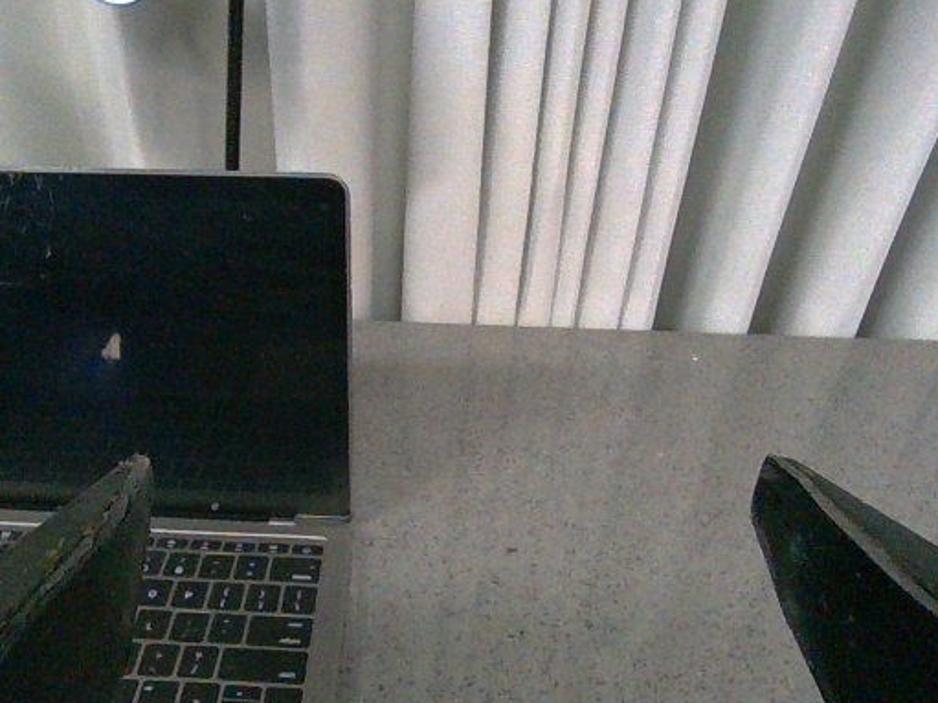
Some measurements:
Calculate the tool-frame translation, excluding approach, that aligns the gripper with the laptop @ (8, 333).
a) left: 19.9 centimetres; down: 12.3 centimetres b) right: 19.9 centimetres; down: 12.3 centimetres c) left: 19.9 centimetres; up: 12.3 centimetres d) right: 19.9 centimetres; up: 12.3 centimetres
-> a)
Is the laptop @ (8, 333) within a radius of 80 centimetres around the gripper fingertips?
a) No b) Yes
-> b)
